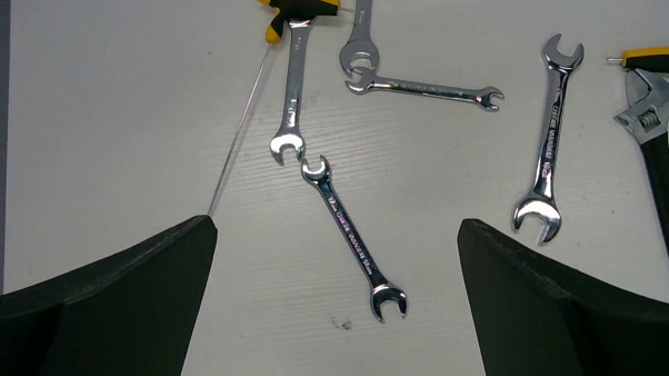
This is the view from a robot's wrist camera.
Prompt: A crop window is centered on the black-handled adjustable wrench near <666, 193>. To re-center it on the longer open-end wrench near <547, 137>, which way should it slide, right or left?
Response: left

Prompt: To tow the black-handled adjustable wrench near <666, 193> over to the longer open-end wrench near <547, 137>, which way should the robot drag it, right or left?
Response: left

Prompt: In a y-up frame laid over the photo, is the y component of the offset vector from the yellow-and-black T-handle driver near <298, 2> toward the longer open-end wrench near <547, 137> positive or negative?
Response: negative

